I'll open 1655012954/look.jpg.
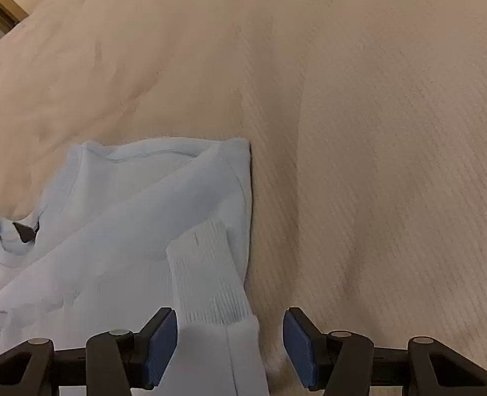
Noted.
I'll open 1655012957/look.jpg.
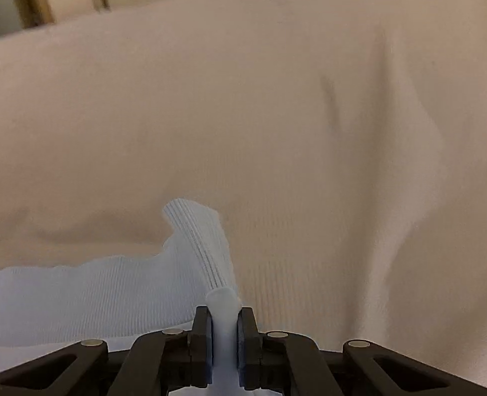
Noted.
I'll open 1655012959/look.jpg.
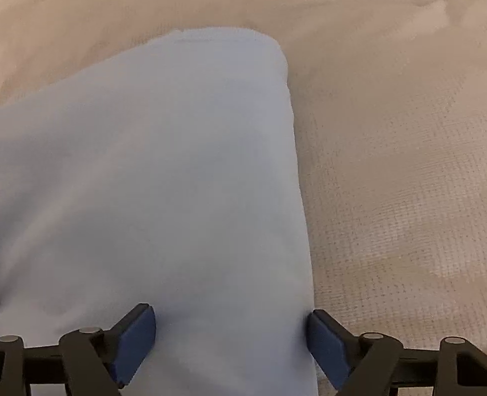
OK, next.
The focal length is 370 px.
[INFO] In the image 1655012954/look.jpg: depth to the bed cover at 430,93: 206 mm
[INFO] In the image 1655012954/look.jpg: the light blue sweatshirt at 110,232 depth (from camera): 247 mm
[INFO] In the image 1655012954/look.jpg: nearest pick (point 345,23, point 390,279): point 390,279
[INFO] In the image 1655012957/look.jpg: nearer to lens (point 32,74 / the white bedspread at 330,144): the white bedspread at 330,144
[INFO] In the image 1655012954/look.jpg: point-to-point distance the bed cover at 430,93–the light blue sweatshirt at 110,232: 229 mm
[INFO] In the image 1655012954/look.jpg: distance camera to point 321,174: 211 mm
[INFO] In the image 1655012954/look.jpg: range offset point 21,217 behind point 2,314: 85 mm
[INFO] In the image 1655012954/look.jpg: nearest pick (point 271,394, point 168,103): point 271,394
